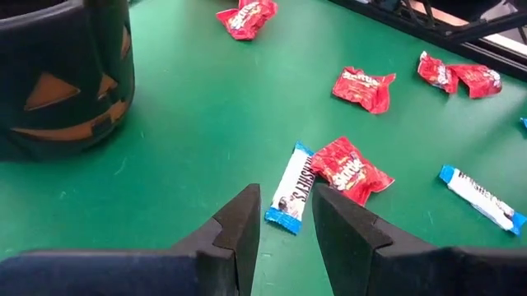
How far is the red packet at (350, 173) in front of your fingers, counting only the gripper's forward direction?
Roughly 146 mm.
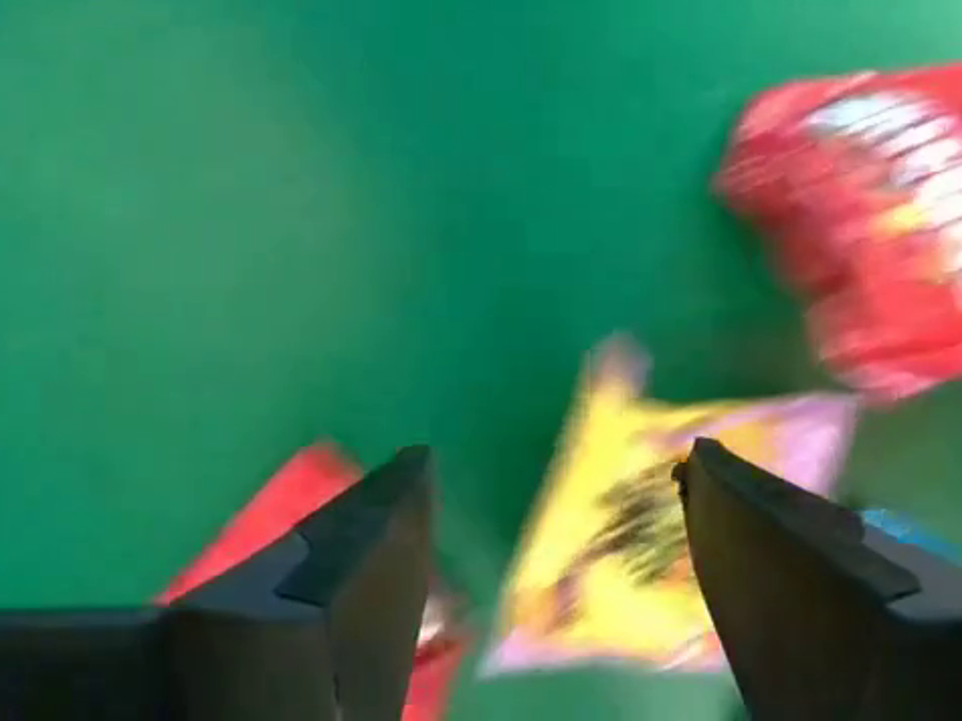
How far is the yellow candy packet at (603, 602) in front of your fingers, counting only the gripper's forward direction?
Roughly 16 mm.
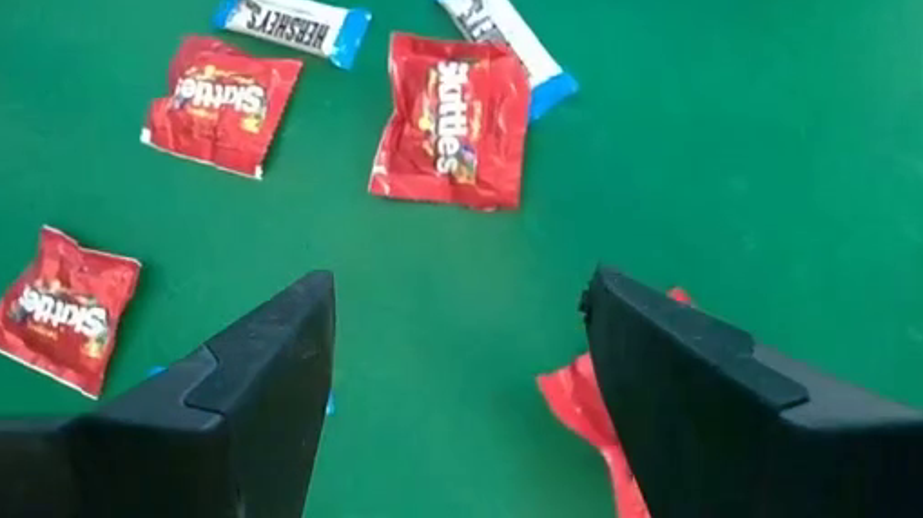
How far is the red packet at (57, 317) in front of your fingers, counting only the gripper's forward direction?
Roughly 169 mm.
